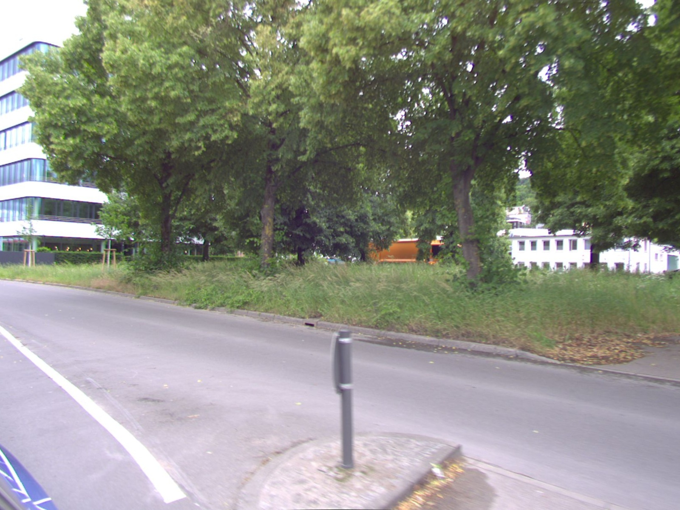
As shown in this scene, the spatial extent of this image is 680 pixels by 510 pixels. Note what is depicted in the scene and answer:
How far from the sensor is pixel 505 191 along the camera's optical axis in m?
11.9

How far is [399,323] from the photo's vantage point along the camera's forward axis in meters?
9.24

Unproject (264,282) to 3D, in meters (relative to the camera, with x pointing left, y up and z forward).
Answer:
(2.63, -0.93, 14.84)

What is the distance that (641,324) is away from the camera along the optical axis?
353 inches

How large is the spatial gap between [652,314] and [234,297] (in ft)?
37.1

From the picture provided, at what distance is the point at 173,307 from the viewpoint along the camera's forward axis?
15.2 meters

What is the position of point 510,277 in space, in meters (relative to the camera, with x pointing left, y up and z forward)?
(-3.71, -0.47, 9.20)

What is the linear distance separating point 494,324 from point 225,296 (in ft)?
29.9

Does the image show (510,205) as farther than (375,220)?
No

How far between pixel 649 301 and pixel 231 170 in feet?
45.5

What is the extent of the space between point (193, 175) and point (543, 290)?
579 inches

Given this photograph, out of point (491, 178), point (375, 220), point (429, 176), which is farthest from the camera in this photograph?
point (375, 220)

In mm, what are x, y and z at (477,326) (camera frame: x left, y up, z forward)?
(-2605, -1315, 8006)

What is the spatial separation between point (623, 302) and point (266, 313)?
8.85 meters

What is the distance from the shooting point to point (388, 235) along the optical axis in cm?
2811

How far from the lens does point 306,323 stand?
421 inches

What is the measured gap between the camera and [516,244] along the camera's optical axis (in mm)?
68956

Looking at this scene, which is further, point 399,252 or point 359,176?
point 399,252

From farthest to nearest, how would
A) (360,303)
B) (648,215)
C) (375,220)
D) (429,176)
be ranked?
(375,220), (648,215), (429,176), (360,303)

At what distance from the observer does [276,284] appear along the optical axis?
12279 millimetres

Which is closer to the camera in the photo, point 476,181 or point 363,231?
point 476,181

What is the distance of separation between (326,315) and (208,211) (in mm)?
10816

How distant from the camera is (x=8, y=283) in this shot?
27808mm
